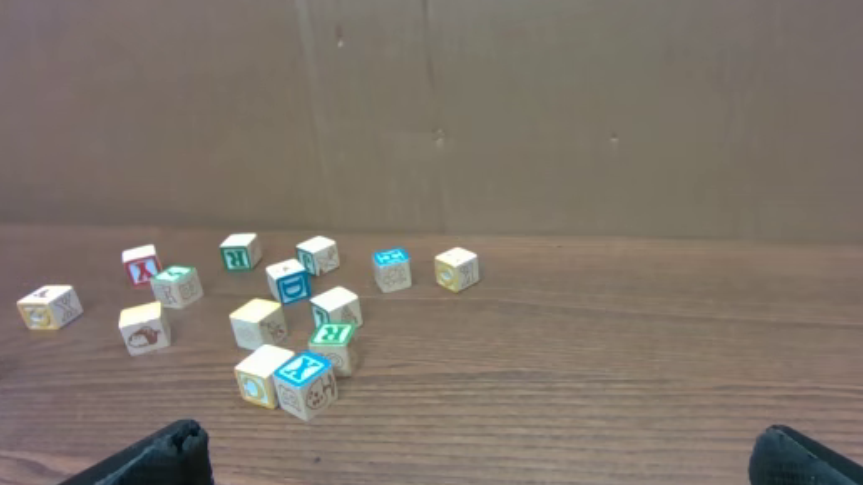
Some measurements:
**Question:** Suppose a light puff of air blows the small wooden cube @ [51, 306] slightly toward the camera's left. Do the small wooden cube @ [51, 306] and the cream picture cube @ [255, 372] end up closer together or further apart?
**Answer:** further apart

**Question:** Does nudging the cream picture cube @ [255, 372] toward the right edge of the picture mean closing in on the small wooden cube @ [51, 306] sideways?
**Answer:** no

